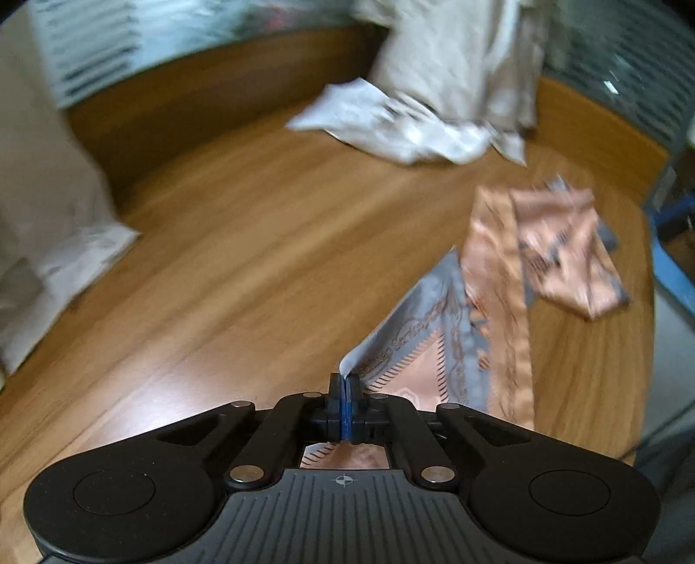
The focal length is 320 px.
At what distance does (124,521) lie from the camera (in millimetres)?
38

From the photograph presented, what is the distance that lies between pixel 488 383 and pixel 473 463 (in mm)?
145

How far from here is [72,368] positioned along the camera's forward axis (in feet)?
0.606

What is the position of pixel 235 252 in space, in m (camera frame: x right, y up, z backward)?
(-0.092, 0.040, -0.260)

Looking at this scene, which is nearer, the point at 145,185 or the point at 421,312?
the point at 421,312

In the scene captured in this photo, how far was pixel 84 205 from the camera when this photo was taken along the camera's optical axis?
0.247 meters

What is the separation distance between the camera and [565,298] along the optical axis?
9.11 inches

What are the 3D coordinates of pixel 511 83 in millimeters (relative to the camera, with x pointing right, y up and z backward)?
(250, 329, -365)

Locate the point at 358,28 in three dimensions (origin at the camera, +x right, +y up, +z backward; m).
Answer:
(0.025, 0.517, -0.459)

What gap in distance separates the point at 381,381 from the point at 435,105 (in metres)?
0.428

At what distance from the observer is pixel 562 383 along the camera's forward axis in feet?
0.643

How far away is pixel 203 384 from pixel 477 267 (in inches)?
8.94

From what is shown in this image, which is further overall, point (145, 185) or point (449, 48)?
point (449, 48)

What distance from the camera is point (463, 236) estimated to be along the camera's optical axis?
282 millimetres

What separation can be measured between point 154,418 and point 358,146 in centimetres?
35.4

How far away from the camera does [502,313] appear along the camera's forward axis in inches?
9.05

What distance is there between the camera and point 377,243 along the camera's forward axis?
0.887 feet

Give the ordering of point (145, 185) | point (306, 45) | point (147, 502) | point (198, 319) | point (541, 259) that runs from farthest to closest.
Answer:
point (306, 45) → point (145, 185) → point (541, 259) → point (198, 319) → point (147, 502)

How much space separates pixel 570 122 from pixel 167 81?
598 millimetres

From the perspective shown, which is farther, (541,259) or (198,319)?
(541,259)

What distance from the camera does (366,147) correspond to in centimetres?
36.2

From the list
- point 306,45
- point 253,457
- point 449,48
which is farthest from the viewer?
point 306,45
